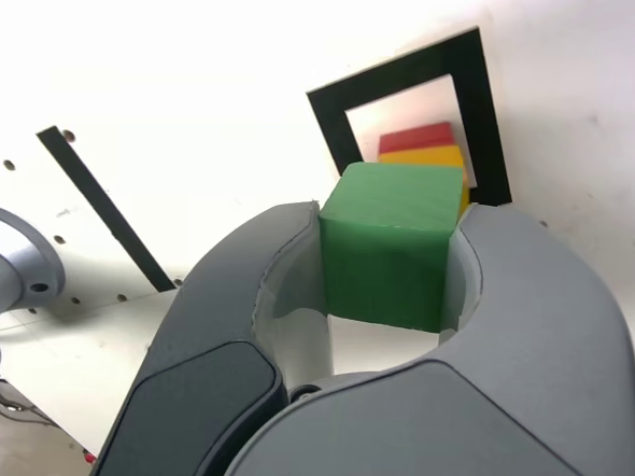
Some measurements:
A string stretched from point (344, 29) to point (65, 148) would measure 21.0 centimetres.
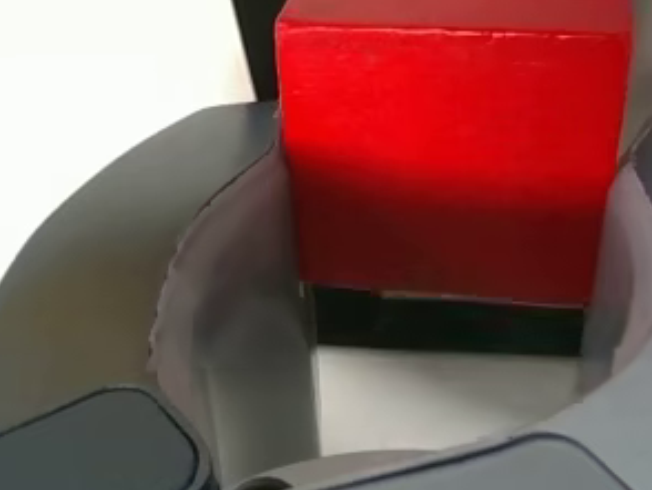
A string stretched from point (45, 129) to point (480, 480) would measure 14.4 centimetres.
